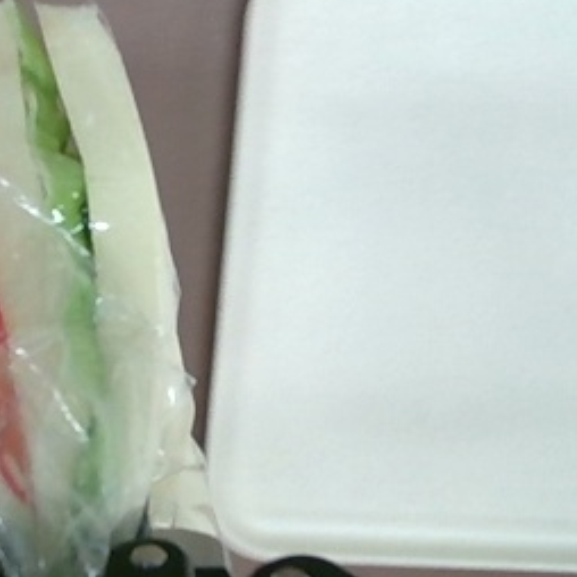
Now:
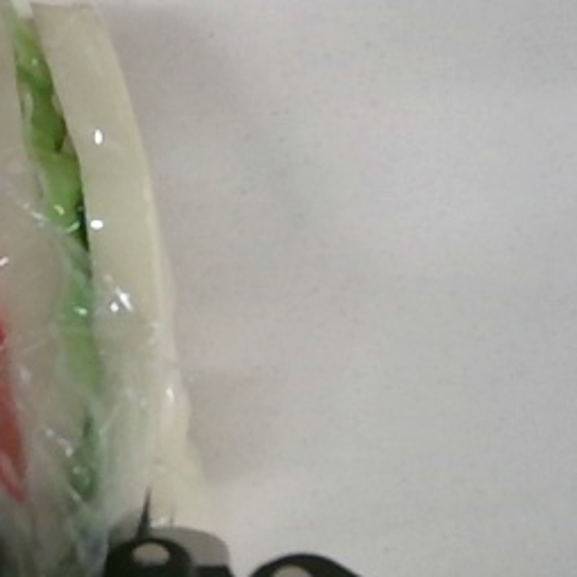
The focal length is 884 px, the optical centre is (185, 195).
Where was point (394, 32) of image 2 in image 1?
[528, 105]
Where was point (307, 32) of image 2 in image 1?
[480, 99]
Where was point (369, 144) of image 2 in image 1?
[504, 164]
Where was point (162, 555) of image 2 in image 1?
on the gripper
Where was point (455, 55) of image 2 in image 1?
[560, 122]
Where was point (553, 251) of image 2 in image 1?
out of view
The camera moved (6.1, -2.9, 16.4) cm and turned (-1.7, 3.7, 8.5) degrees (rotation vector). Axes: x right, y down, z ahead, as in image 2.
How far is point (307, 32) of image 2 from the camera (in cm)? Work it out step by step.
Same point in image 1: (480, 99)
Lens distortion: small
With the camera's turn undone = (480, 99) rotated by (1.7, -3.7, -8.5) degrees = (400, 37)
Disparity in x = 400 − 307 = 93 px
Pixels from centre = 400 − 185 = 215 px
Depth = (focal length × move right − pixels from centre × move ahead) ÷ disparity = (884 × 6.1 − 215 × 16.4) ÷ 93 = (5392.4 − 3526) ÷ 93 = 1866.4 ÷ 93 = 20.1 cm
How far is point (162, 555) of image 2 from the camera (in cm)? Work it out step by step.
Same point in image 1: it moves with the camera, so can't triangulate
Depth by eye ≈ 11.7 cm
